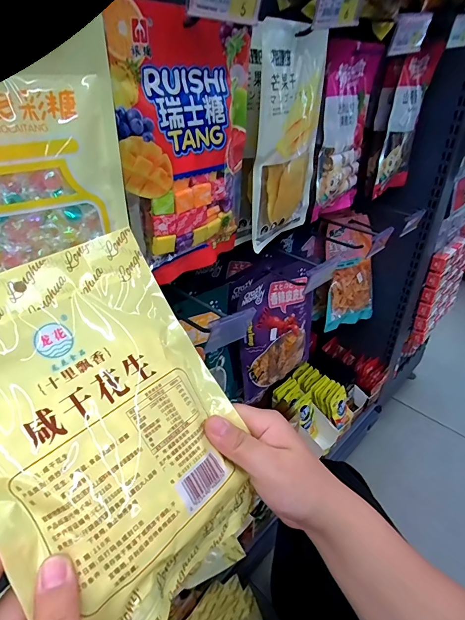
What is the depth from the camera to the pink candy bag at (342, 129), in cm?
60.3
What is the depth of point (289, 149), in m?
0.467
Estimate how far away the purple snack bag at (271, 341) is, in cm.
70.3
